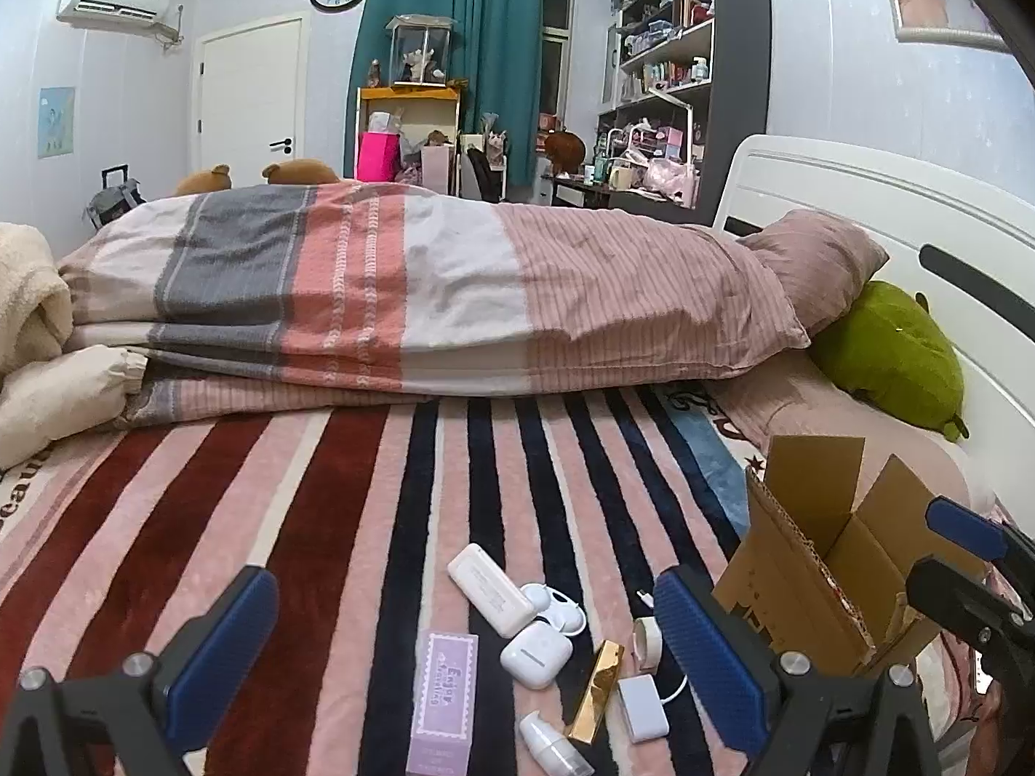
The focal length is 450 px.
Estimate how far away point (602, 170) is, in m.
1.508
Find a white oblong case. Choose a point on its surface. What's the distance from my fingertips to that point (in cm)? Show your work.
Where the fingertips would meet: pixel (465, 555), depth ~ 13.1 cm
White oblong case: pixel (491, 588), depth ~ 33.6 cm
Forward = object depth - fingertip depth = 33.6 - 13.1 = 20.5 cm
Right of the fingertips ~ 2.0 cm
Down from the fingertips ~ 8.3 cm
Distance = sqrt(forward**2 + right**2 + down**2) = sqrt(20.5**2 + 2.0**2 + 8.3**2) = 22.2 cm
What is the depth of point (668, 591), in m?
0.101
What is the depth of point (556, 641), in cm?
30.7
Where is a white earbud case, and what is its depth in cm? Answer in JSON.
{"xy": [536, 656], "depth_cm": 29.2}
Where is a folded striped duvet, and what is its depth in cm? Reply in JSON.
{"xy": [433, 296], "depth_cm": 56.2}
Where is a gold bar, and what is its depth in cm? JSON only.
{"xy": [596, 689], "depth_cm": 27.2}
